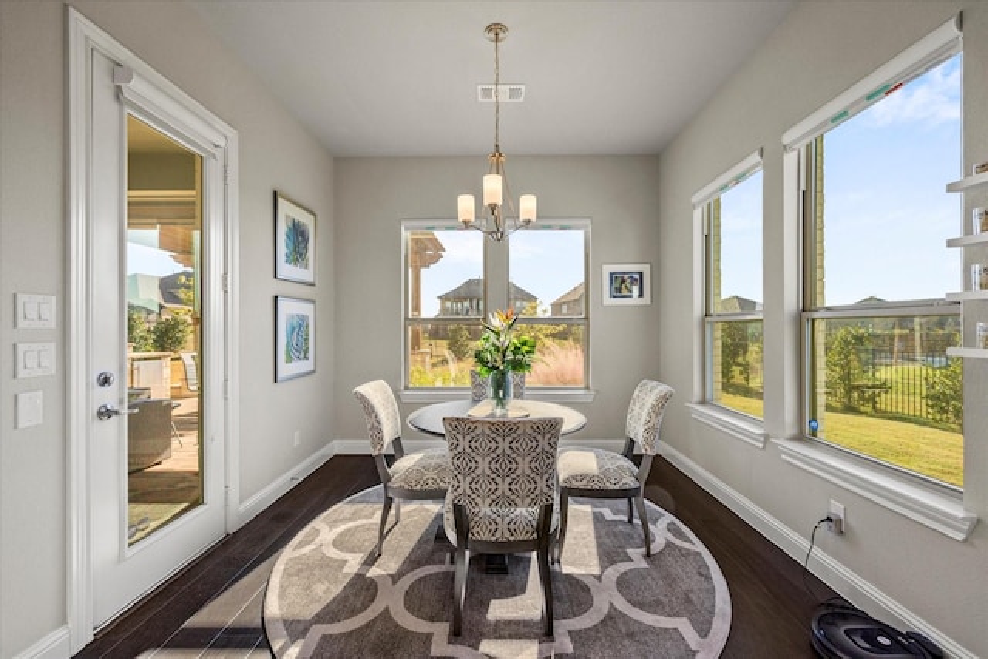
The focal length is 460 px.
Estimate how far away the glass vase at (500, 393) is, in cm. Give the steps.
Endpoints: (500, 370), (500, 416)
True span ≈ 27.0 cm
Span in pixels = 416 − 370 = 46 px
Depth = focal length × true span / span in pixels = 460 × 27.0 / 46 = 270.0 cm
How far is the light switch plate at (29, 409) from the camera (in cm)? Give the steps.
Endpoints: (29, 391), (29, 427)
True span ≈ 12.8 cm
Span in pixels = 427 − 391 = 36 px
Depth = focal length × true span / span in pixels = 460 × 12.8 / 36 = 163.6 cm
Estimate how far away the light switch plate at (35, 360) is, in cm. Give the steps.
Endpoints: (14, 360), (56, 360)
True span ≈ 15.0 cm
Span in pixels = 56 − 14 = 42 px
Depth = focal length × true span / span in pixels = 460 × 15.0 / 42 = 164.3 cm
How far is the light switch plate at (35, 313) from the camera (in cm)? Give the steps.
Endpoints: (14, 311), (56, 311)
True span ≈ 15.1 cm
Span in pixels = 56 − 14 = 42 px
Depth = focal length × true span / span in pixels = 460 × 15.1 / 42 = 165.4 cm
